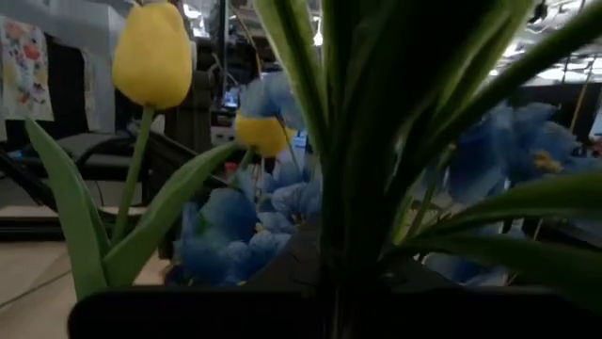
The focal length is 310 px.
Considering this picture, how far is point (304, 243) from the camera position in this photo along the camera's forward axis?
78 millimetres

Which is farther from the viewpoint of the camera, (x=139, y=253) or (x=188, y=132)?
(x=188, y=132)

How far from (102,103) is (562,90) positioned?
17.773ft

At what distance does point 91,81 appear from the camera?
14.546 ft

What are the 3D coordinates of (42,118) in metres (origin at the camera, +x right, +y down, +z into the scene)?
(-3.073, -0.617, 3.549)

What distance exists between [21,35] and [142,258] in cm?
460.5

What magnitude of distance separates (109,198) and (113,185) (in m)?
0.098

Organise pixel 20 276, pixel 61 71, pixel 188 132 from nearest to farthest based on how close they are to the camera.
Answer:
pixel 188 132
pixel 20 276
pixel 61 71

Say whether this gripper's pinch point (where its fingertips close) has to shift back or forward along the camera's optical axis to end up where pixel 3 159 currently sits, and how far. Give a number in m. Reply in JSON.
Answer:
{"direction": "forward", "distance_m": 0.404}

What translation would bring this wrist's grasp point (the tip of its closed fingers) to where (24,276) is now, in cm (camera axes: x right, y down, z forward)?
(-42.5, 13.8, 34.0)

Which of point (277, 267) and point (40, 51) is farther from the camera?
point (40, 51)

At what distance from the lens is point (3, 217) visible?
23.07 inches

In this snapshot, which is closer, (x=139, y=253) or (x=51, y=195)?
(x=139, y=253)

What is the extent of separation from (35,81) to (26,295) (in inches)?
166.08

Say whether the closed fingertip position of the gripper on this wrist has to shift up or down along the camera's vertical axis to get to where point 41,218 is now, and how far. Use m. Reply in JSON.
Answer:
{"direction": "down", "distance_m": 0.076}

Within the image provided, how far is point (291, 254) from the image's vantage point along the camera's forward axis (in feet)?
0.234

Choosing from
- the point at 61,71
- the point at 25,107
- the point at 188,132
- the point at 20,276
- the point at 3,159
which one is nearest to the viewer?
the point at 188,132

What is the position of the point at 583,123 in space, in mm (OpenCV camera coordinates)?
(1886, -317, 2045)

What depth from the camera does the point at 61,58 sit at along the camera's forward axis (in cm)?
386.8

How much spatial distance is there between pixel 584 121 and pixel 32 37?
206.48 inches

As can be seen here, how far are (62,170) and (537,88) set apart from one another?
9.420ft

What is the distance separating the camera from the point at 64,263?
49.0 centimetres

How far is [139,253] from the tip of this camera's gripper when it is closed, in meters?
0.105

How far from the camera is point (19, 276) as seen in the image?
0.447 metres

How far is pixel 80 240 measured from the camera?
144 mm

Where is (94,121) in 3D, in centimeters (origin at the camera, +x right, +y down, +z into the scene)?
(-311.6, -73.8, 449.2)

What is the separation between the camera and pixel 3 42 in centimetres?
317.3
